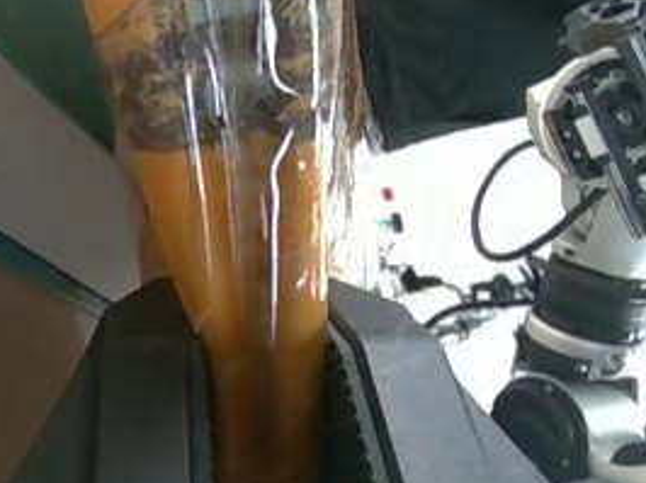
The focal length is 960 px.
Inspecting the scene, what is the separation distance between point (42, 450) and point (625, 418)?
0.50 m

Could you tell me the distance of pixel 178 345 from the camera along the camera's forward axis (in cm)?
7.6

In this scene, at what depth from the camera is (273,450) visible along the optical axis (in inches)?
3.29

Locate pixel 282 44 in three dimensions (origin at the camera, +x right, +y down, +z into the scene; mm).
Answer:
(-3, -16, 80)

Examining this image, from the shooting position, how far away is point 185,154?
0.08 meters

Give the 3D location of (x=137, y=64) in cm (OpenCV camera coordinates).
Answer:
(-1.6, -1.5, 8.0)

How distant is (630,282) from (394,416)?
0.47 m

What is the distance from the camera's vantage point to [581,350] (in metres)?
0.53

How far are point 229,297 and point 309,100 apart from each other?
0.058 ft

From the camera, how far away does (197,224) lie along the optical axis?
8.0 centimetres

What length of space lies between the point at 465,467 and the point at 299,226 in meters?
0.02

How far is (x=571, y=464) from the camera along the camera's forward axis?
20.31 inches

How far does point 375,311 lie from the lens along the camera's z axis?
3.33 inches

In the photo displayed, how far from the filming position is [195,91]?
0.260 feet

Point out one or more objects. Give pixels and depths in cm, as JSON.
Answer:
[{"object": "glossy orange cover", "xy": [205, 3], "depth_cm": 7.9}]
